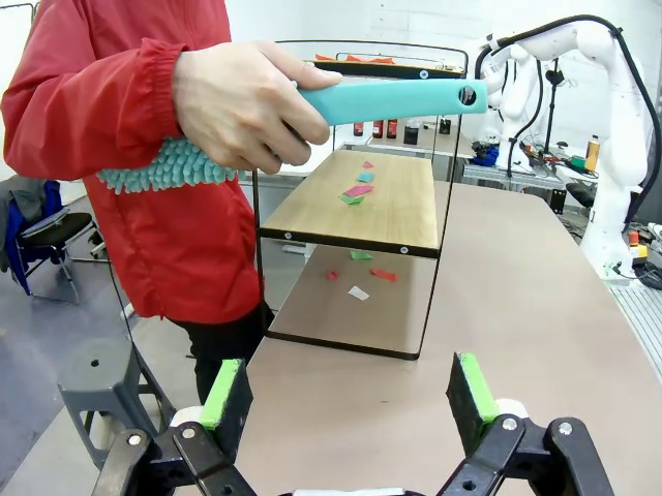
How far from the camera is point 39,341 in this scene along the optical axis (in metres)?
1.469

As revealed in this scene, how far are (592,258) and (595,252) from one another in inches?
0.85

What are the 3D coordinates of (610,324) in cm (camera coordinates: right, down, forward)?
(46.7, 11.9, 51.5)

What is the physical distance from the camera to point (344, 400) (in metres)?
0.402

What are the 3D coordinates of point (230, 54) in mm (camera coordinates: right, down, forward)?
(-71, -134, 219)

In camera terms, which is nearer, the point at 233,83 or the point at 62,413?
the point at 233,83

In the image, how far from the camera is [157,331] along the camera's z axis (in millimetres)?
1657

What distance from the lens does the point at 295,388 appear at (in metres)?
0.417

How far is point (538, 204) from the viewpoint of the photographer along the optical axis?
1.017 metres

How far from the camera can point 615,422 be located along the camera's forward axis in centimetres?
34.4

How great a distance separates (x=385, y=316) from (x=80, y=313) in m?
1.887

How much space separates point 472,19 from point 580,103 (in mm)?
1427

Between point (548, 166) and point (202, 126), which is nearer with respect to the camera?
point (202, 126)

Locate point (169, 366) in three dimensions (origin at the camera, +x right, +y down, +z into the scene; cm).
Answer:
(-73.3, 48.5, 148.1)

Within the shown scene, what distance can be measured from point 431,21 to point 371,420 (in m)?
3.478

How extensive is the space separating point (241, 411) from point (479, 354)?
1.367 ft

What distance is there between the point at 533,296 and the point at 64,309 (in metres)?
2.197

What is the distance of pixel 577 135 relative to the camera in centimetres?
322.8

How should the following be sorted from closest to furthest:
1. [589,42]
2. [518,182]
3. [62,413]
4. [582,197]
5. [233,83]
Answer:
[233,83]
[589,42]
[62,413]
[518,182]
[582,197]

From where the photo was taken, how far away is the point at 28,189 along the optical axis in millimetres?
1456

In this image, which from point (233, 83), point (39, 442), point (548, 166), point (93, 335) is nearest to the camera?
point (233, 83)

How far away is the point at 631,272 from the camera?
0.898 m

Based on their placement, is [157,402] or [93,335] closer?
[157,402]
